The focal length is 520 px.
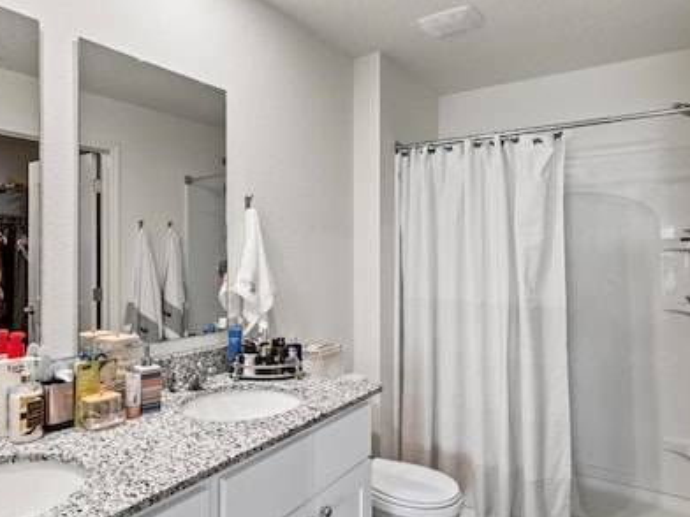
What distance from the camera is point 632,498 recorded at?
307 cm

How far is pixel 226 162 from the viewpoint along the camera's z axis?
6.42 feet

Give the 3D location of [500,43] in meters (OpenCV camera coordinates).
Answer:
(0.77, -1.09, 2.72)

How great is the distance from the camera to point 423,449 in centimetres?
287

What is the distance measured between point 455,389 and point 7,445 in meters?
2.16

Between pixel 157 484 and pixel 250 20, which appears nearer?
pixel 157 484

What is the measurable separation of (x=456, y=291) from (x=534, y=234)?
467 mm

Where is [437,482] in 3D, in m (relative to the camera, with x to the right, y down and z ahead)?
(0.37, 0.92, 2.23)

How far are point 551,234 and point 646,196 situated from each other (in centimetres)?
82

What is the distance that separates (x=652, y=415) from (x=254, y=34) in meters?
2.87

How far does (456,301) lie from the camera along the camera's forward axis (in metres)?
2.80

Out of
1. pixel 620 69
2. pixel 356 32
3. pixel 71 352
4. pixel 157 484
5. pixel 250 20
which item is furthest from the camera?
pixel 620 69

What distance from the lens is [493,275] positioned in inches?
106

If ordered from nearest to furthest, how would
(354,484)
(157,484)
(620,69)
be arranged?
1. (157,484)
2. (354,484)
3. (620,69)

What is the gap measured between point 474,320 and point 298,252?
100 centimetres

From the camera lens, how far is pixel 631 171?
10.1 feet

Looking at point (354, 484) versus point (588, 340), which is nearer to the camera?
point (354, 484)

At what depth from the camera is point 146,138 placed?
169 cm

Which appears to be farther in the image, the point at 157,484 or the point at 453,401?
the point at 453,401

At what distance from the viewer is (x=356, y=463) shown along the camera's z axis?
172 cm

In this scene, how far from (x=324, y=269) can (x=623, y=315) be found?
5.77ft

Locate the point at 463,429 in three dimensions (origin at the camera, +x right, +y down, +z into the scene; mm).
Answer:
(595, 882, 2803)

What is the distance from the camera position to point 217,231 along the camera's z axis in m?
1.94
